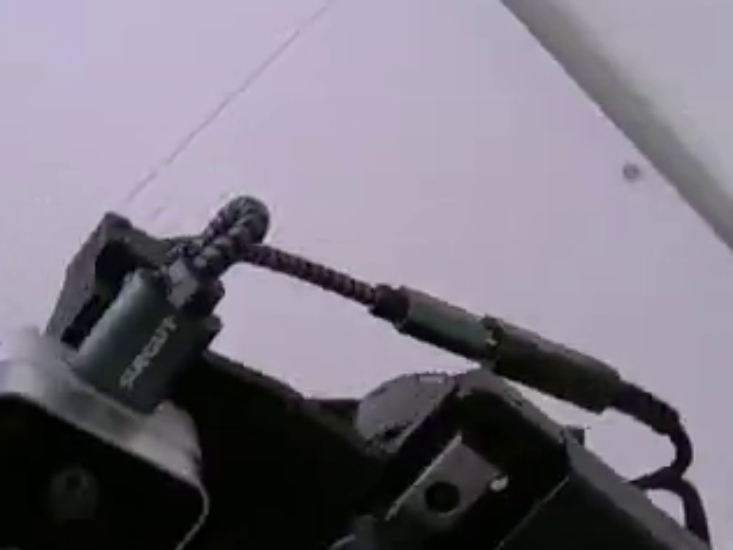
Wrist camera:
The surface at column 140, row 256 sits 155 mm from the camera.
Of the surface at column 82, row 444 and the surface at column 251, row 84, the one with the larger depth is the surface at column 251, row 84.
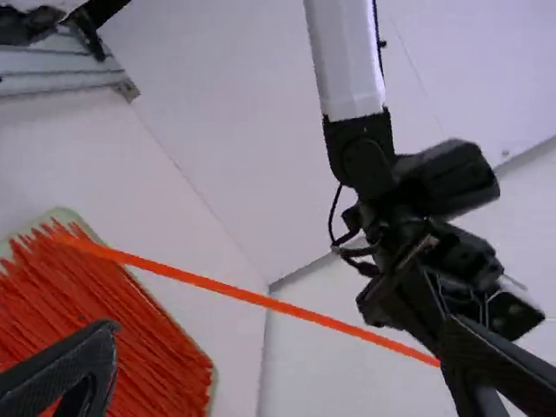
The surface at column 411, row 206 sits 316 mm from the camera.
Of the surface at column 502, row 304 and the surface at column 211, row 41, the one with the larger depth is the surface at column 211, row 41.
